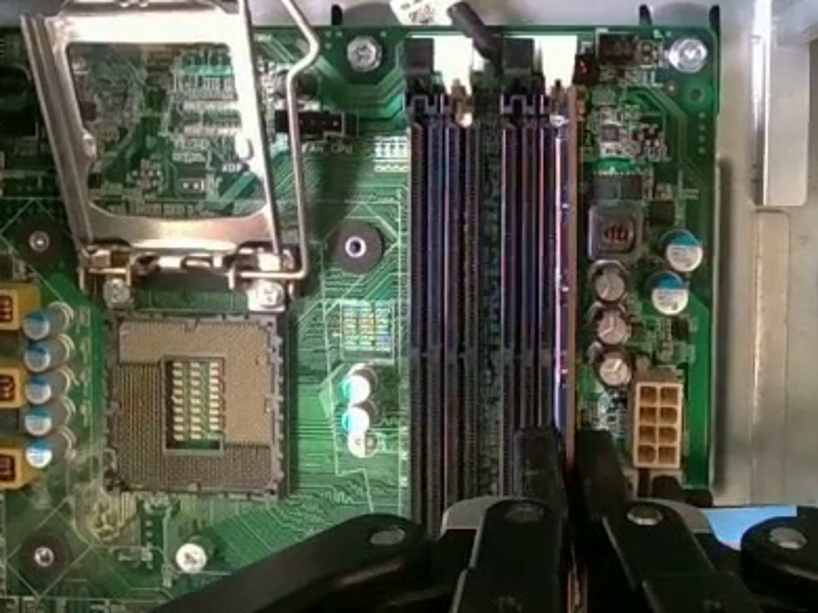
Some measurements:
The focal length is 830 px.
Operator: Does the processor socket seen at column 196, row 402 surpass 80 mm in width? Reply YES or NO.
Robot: NO
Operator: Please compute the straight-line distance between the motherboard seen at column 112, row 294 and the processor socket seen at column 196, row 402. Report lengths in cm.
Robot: In the real scene, the motherboard seen at column 112, row 294 and the processor socket seen at column 196, row 402 are separated by 3 cm, point to point.
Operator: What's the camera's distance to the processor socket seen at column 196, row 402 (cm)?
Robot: Seen from the camera, the processor socket seen at column 196, row 402 lies at a depth of 19 cm.
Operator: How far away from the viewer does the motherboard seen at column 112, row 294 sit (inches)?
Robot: The motherboard seen at column 112, row 294 lies at roughly 7 in from the camera.
